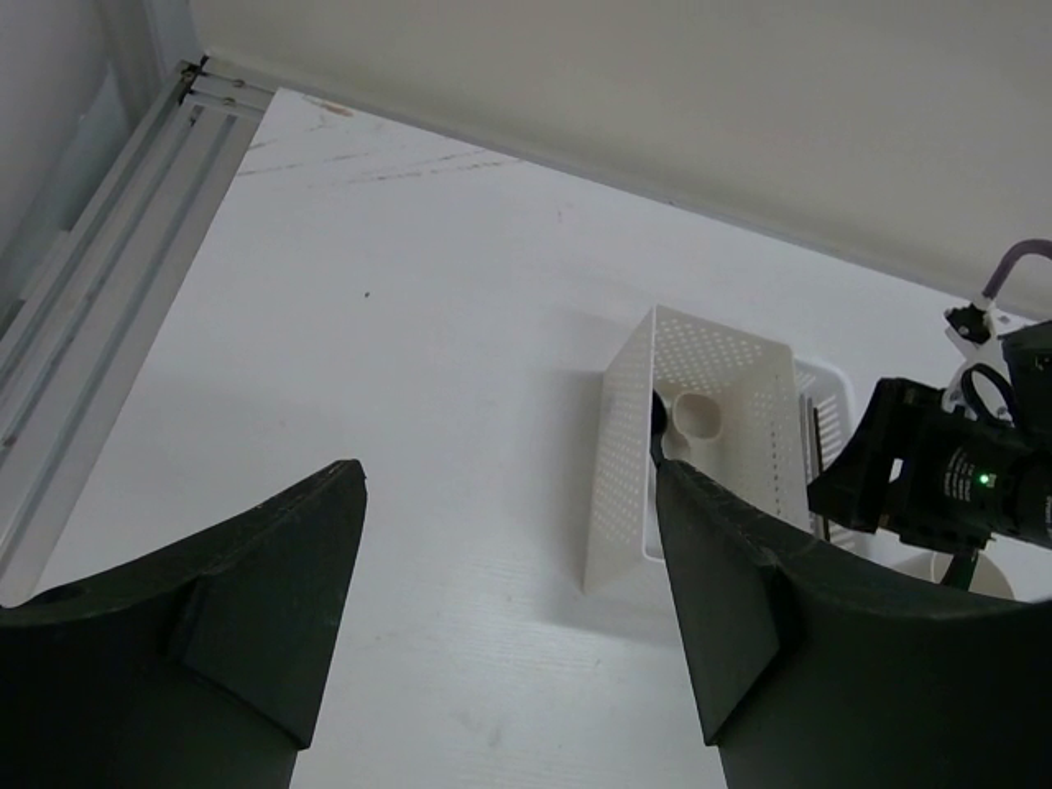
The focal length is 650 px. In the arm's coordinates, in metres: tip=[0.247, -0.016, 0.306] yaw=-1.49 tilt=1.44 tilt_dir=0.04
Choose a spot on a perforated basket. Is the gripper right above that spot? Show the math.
Perforated basket: pixel (678, 352)
Spot straight below the gripper: (381, 674)
Offset right in the picture ≈ 0.201 m
Offset up in the picture ≈ 0.239 m
Picture right, in the arm's axes = (cos(yaw), sin(yaw)) = (cos(-1.49), sin(-1.49)) = (0.081, -0.997)
Picture up, in the arm's axes = (-sin(yaw), cos(yaw)) = (0.997, 0.081)
Move = offset right × picture right + offset up × picture up = 0.201 × (0.081, -0.997) + 0.239 × (0.997, 0.081) = (0.255, -0.181) m
New position = tip + move = (0.247, -0.016) + (0.255, -0.181) = (0.502, -0.197) m
Distance to move = √(0.255² + (-0.181)²) = 0.313 m
Lined up (within 0.02 m)? 0.313 ≥ 0.02, so no
